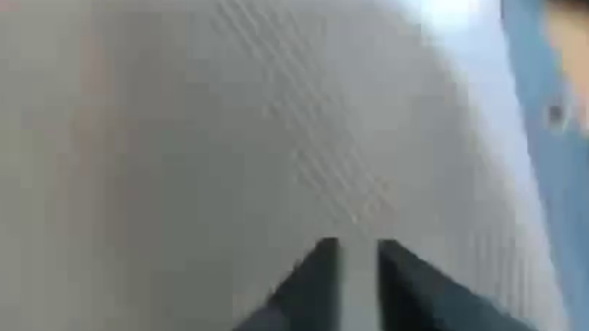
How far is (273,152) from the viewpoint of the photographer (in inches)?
6.75

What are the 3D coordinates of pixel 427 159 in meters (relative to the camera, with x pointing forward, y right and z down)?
(0.185, 0.053, -0.002)

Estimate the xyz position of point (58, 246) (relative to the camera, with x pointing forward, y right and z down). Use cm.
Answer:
(15.0, -7.2, 2.5)

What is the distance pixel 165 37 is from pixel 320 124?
0.062m

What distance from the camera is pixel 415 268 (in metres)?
0.087

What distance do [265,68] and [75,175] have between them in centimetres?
7.3

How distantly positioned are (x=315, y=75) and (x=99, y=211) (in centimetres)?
8.9

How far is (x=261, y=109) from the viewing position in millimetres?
173

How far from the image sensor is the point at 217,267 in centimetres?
15.9

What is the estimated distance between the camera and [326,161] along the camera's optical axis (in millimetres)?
175

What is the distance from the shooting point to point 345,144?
178 mm

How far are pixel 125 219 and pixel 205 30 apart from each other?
7.2cm

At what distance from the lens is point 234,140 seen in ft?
0.555

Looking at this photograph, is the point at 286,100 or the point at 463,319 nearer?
the point at 463,319

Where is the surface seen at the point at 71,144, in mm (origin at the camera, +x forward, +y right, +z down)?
(158, -71, -7)

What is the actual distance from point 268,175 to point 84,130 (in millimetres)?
62

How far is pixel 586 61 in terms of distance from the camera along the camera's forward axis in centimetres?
34.5

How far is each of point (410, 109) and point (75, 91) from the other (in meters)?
0.120

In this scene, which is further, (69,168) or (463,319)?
(69,168)

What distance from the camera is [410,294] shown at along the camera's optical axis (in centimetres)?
7.8

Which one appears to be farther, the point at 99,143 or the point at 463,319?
the point at 99,143
